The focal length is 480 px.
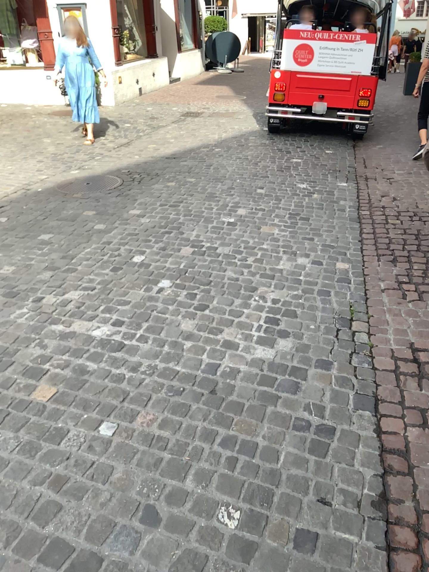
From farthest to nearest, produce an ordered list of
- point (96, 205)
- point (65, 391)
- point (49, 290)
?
point (96, 205) > point (49, 290) > point (65, 391)

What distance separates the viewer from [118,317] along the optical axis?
2.74m

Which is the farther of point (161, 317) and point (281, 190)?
point (281, 190)

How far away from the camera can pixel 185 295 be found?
9.78 feet

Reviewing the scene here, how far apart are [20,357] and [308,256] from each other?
2.08 m

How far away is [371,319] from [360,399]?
73 centimetres

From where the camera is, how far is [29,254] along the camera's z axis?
3541mm

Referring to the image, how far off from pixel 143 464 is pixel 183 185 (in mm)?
3516

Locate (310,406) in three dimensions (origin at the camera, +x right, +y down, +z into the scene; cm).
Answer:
(43, 56, 212)

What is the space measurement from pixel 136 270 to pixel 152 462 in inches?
64.9

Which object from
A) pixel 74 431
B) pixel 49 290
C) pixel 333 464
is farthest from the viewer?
pixel 49 290

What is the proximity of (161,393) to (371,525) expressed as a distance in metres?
1.01

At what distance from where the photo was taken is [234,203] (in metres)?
4.47

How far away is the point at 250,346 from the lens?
2.53 meters

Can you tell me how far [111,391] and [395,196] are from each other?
3.58 m

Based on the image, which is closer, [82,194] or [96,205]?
[96,205]

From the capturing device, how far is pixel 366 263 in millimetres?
3426

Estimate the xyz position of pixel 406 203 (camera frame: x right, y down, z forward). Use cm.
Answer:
(181, -72, 448)

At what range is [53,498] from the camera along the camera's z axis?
5.58 ft

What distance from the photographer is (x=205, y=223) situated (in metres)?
4.04

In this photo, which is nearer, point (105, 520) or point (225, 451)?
point (105, 520)

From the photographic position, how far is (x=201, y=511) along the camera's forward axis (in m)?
1.66

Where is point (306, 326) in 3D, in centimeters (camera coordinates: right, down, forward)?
(52, 26, 271)
